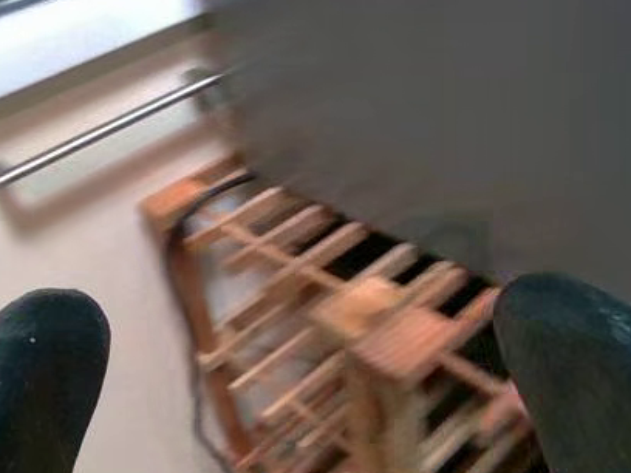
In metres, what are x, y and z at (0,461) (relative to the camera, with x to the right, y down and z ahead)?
(-0.032, 0.023, 0.061)

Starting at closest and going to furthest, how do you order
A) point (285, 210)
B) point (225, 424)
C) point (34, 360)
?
point (34, 360) → point (285, 210) → point (225, 424)

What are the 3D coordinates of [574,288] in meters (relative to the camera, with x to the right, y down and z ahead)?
(0.036, 0.007, 0.093)

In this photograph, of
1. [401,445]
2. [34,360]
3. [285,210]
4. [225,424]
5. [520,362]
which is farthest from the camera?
[225,424]

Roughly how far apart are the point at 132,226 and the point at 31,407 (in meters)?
0.438

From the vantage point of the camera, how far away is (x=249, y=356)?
0.625m

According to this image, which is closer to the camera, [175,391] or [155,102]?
[155,102]

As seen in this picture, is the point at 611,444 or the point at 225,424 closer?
the point at 611,444

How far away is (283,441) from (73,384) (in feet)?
2.239

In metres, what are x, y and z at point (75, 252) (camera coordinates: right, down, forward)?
(-0.183, 0.012, 0.464)

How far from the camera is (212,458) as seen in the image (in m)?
0.703

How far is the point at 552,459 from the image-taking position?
0.091m

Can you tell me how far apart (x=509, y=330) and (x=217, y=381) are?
54.8 centimetres

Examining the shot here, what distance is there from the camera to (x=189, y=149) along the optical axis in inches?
19.44

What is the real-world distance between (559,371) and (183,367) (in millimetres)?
549

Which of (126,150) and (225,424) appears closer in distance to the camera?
(126,150)

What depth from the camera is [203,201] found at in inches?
19.15

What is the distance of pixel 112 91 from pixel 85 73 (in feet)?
0.078

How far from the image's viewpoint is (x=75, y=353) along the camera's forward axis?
84 millimetres

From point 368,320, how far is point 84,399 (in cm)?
30.8

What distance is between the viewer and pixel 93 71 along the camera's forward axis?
412 millimetres

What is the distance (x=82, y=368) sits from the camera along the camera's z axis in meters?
0.087

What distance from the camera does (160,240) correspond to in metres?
0.503
